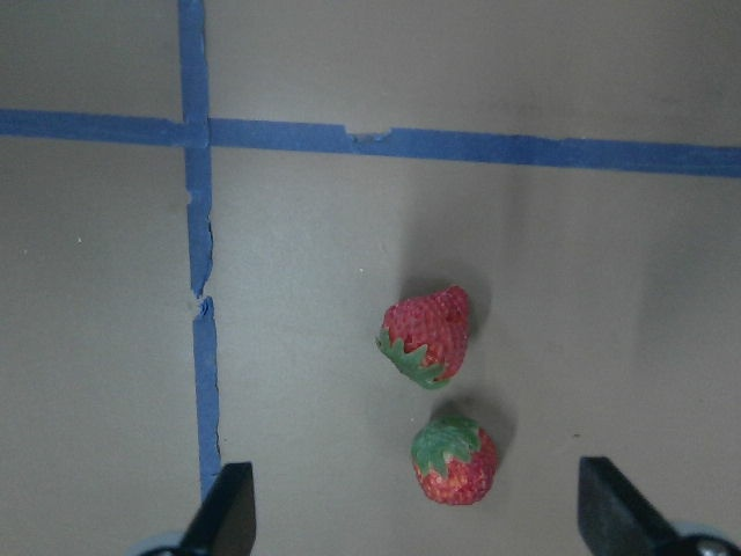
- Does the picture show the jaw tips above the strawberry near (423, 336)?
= no
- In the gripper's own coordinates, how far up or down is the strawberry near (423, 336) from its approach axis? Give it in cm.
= 4 up
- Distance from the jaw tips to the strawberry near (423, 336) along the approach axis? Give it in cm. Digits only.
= 2
